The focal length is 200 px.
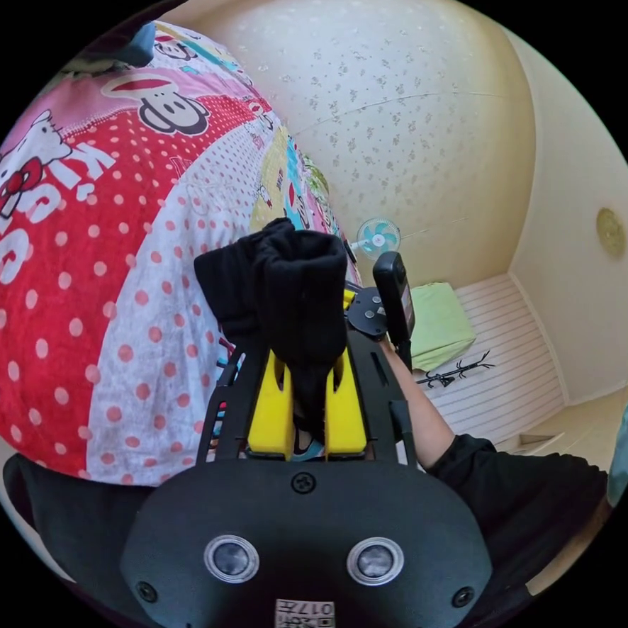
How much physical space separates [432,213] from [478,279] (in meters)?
1.479

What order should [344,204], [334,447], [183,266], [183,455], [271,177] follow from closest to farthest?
[334,447]
[183,455]
[183,266]
[271,177]
[344,204]

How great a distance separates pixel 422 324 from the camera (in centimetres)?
215.0

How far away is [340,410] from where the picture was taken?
0.072m

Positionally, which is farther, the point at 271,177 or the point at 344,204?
the point at 344,204

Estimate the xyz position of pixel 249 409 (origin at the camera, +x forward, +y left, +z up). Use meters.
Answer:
(0.070, 0.025, -0.037)

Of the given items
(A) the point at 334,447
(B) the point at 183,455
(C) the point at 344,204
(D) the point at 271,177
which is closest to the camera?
(A) the point at 334,447

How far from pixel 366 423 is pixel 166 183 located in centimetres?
22.3

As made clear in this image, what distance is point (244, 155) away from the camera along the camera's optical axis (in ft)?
1.032

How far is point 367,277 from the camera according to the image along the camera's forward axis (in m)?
2.108

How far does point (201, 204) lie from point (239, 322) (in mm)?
130

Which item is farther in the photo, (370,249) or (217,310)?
(370,249)

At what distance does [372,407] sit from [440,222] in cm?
227.0

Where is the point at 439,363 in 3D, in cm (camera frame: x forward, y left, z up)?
(207.4, -151.3, -56.9)

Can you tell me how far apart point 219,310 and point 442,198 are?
2139mm

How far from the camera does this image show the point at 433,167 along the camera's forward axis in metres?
1.251

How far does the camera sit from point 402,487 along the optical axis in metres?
0.039

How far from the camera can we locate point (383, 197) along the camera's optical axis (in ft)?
4.950

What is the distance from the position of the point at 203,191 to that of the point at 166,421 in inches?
8.58

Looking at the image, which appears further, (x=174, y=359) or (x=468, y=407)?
(x=468, y=407)

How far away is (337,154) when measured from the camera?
4.006 ft

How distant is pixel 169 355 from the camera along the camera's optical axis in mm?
101

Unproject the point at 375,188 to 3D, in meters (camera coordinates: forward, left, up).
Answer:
(1.449, -0.507, 1.048)
